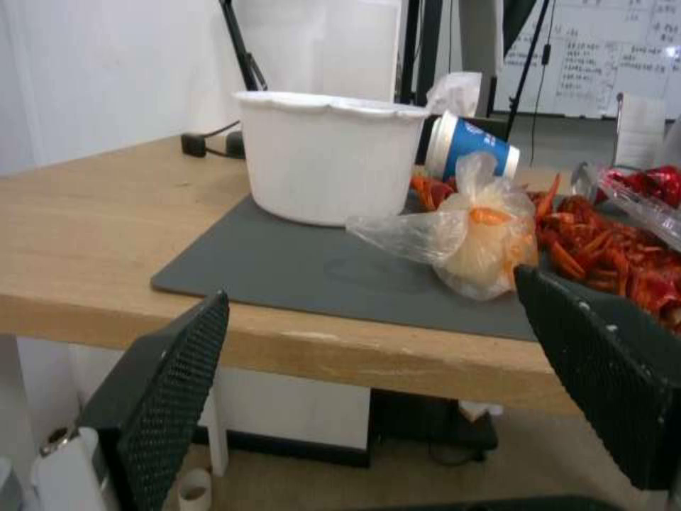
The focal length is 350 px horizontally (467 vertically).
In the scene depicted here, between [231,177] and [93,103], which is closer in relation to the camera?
[231,177]

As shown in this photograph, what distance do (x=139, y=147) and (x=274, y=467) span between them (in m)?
0.773

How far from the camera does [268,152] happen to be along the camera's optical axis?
0.346 meters

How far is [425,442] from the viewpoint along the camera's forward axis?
3.835 ft

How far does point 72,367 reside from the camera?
3.309 feet

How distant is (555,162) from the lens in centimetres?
259.6

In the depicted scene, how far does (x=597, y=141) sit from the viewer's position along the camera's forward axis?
8.267 ft

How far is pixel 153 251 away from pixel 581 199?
456 mm

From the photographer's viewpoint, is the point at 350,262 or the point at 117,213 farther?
the point at 117,213

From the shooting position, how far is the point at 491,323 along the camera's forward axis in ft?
0.762

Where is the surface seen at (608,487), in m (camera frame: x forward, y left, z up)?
(1.112, -0.866, -0.546)

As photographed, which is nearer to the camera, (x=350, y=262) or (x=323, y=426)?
(x=350, y=262)

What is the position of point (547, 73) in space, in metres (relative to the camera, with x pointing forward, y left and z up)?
(2.299, -1.392, 0.938)

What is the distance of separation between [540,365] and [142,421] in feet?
0.678

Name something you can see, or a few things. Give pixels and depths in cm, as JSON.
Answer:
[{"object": "plastic bag", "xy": [476, 234], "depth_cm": 24.5}]

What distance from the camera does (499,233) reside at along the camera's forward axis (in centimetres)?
23.9

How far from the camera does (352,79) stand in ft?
2.421

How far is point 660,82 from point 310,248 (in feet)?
9.878
